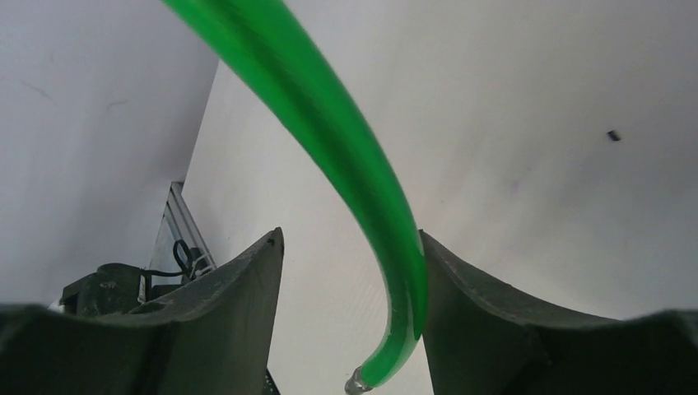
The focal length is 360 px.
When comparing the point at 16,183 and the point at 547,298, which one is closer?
the point at 547,298

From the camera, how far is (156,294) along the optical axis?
410mm

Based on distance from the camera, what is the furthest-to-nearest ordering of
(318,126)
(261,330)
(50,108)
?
1. (50,108)
2. (261,330)
3. (318,126)

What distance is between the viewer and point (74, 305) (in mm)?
365

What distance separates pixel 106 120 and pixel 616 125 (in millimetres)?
670

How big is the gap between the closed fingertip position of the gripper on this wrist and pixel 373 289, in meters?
0.115

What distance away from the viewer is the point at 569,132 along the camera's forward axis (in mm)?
169

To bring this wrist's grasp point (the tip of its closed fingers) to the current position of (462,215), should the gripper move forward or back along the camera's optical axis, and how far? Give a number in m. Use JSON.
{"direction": "forward", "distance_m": 0.057}

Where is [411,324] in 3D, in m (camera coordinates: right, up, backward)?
(0.020, -0.042, -0.118)

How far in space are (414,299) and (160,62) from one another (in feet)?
2.056

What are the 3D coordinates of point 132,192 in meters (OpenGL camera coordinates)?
(-0.401, 0.009, -0.645)

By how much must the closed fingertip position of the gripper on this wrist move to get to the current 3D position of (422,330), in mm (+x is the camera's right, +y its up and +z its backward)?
(26, -29, 27)

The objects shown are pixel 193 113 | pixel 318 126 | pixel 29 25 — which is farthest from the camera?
pixel 193 113

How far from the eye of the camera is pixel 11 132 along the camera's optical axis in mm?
513

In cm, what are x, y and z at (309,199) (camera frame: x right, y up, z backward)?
(-3.9, -0.2, -32.6)

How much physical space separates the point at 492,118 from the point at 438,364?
14.3cm

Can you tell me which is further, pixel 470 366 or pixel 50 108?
pixel 50 108

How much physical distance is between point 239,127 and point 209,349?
0.433 m

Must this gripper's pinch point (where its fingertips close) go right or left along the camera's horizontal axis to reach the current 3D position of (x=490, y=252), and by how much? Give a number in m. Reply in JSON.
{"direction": "right", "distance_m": 0.076}

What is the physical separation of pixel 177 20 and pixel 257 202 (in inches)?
14.57

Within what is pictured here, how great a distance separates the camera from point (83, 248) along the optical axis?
64.0 cm

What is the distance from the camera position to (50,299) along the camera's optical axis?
648 millimetres

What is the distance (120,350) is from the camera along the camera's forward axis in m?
0.046

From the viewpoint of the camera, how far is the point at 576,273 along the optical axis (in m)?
0.159

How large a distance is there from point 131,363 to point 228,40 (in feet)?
0.179

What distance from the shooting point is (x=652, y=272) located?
0.139 metres
